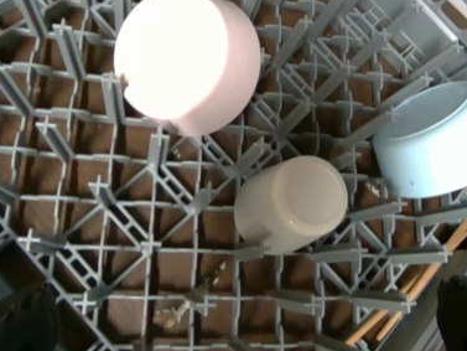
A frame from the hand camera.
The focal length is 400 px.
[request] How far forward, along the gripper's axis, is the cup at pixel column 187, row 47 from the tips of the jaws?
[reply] Approx. 22.4 centimetres.
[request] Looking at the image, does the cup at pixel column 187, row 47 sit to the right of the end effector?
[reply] No.
